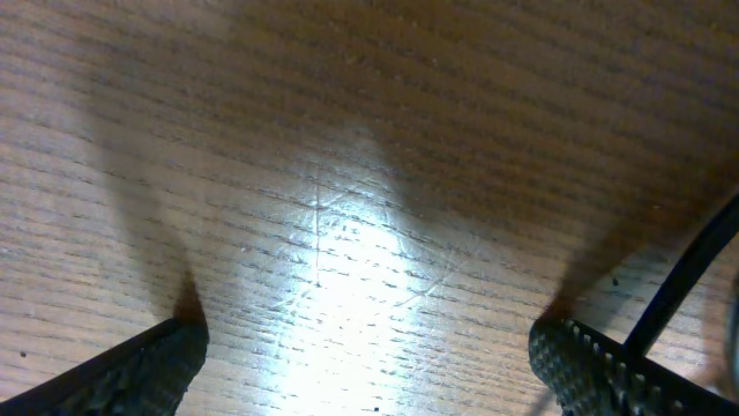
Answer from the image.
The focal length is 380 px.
The camera sees pixel (253, 250) at a depth of 8.2 centimetres.
From pixel (389, 247) to pixel (564, 373) it is 5.4 centimetres.
The camera is separated from pixel (564, 373) by 9.1 centimetres.
Looking through the camera, pixel (647, 373) is about 6.7 centimetres away.
The straight-line distance between pixel (134, 240) and pixel (647, 373) is 10.5 centimetres.
Pixel (253, 250) lies at a distance from pixel (198, 399) of about 5.6 centimetres.
